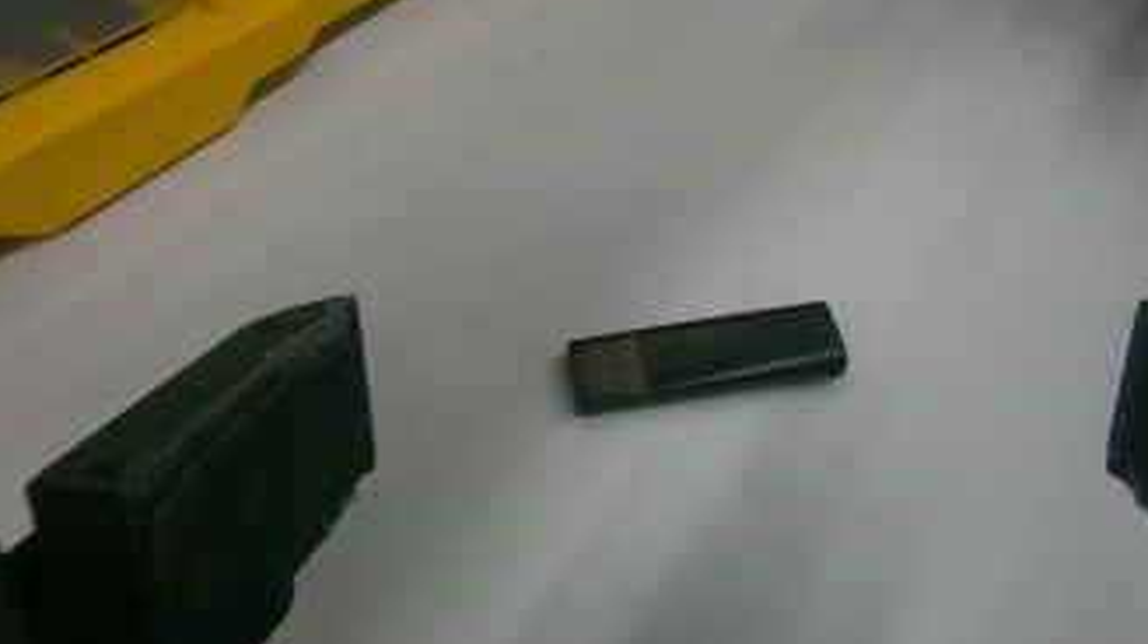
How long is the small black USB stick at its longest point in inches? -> 2.4 inches
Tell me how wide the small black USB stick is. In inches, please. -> 0.7 inches
